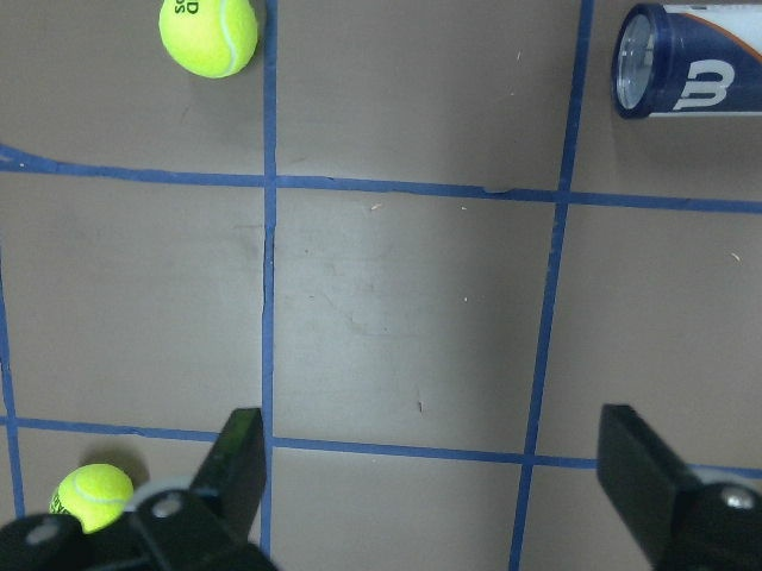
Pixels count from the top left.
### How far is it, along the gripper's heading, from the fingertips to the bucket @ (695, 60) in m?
Still 0.237 metres.

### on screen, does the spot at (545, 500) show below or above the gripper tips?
In the image, the spot at (545, 500) is below the gripper tips.

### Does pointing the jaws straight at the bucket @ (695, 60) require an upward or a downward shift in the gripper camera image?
The answer is up.

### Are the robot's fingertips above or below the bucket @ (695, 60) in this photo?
The robot's fingertips appear below the bucket @ (695, 60) in the photo.

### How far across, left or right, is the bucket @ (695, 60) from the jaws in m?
My estimate is 0.181 metres to the right.

